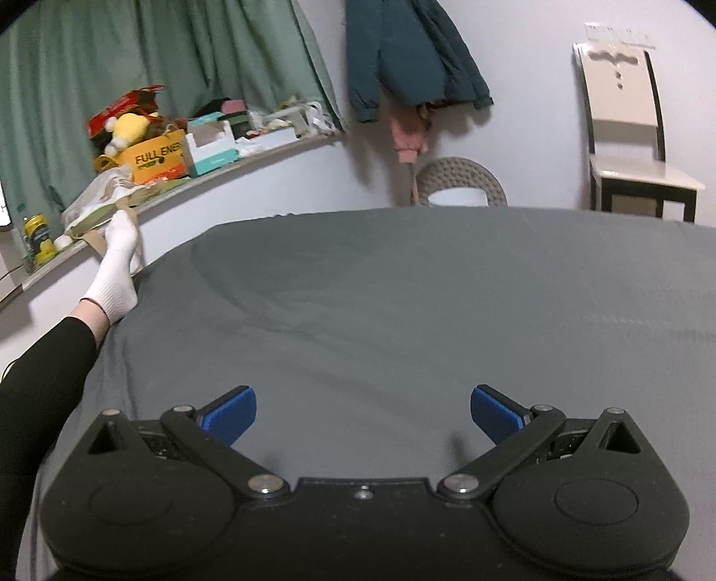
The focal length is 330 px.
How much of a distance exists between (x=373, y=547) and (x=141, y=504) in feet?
0.135

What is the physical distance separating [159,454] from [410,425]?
0.146m

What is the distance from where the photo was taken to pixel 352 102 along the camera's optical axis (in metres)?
1.012

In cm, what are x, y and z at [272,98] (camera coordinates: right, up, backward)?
(-40.7, 94.0, -121.5)

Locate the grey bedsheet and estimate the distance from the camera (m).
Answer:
(425, 291), 0.310 m

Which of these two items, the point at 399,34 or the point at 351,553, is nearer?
the point at 351,553

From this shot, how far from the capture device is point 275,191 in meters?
1.075

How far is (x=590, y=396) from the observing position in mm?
164

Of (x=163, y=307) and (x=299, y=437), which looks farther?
(x=163, y=307)

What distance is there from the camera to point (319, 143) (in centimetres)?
119.2

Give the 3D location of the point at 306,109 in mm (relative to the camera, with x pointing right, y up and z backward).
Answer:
(-226, 777, -1104)

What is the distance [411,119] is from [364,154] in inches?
12.74

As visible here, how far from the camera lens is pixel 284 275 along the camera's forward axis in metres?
0.426

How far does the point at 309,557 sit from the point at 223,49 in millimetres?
1794

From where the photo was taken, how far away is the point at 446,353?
0.233 metres

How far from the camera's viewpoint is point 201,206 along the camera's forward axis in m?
0.851

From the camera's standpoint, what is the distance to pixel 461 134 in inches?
53.00

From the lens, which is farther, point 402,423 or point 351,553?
point 402,423
